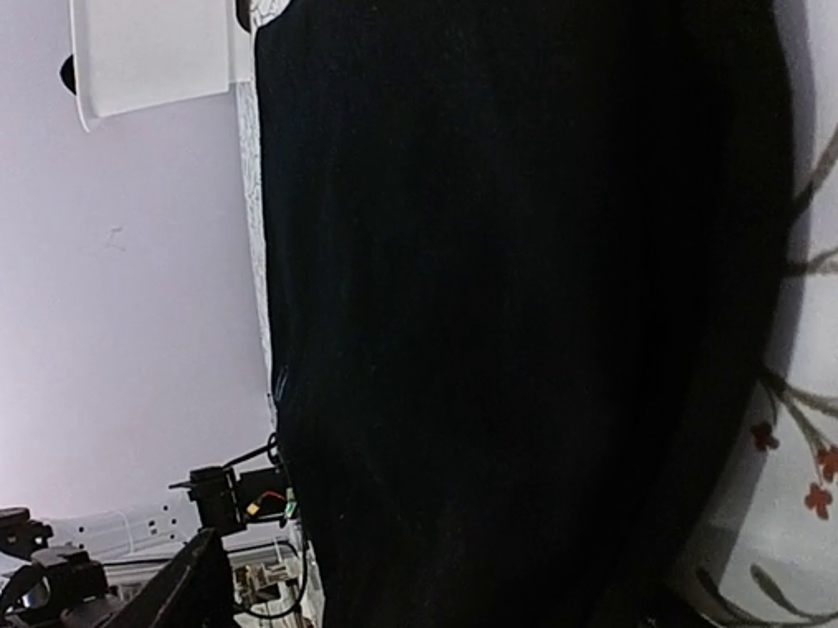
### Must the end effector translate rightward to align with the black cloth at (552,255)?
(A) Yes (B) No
A

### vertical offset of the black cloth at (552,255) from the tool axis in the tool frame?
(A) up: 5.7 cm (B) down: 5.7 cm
A

